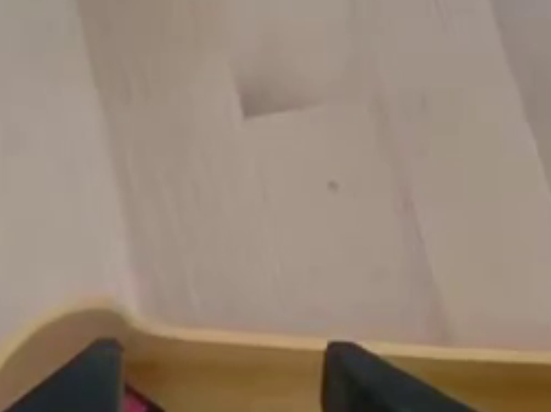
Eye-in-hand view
[request] is the camera less than 0.076 m away from the tray seen at x=205, y=351
True or false?
[reply] False
[request] is the camera less than 0.4 m away from the counter seen at x=330, y=97
True or false?
[reply] True
[request] is the camera less than 0.1 m away from the spot at pixel x=532, y=93
True or false?
[reply] False
[request] is the camera less than 0.1 m away from the spot at pixel x=398, y=334
True or false?
[reply] False
[request] is the camera less than 0.1 m away from the spot at pixel x=113, y=75
True or false?
[reply] False
[request] is the camera less than 0.17 m away from the spot at pixel x=36, y=47
True or false?
[reply] False
[request] Give the depth of the spot at pixel x=260, y=53 relative to the camera. No need to be exact.
[reply] About 0.25 m
